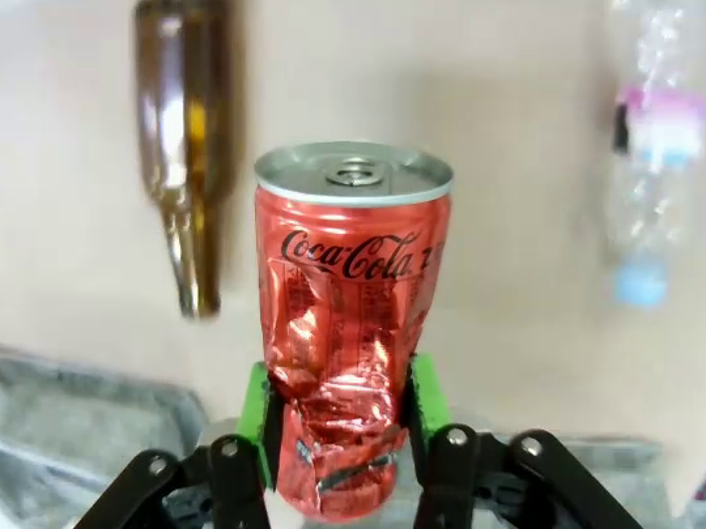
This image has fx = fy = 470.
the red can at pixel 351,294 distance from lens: 4 inches
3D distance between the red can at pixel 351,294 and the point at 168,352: 11 inches
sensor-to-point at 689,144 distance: 7 inches
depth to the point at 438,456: 4 inches
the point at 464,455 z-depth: 4 inches
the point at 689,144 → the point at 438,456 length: 7 inches
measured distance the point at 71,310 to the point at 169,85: 9 inches
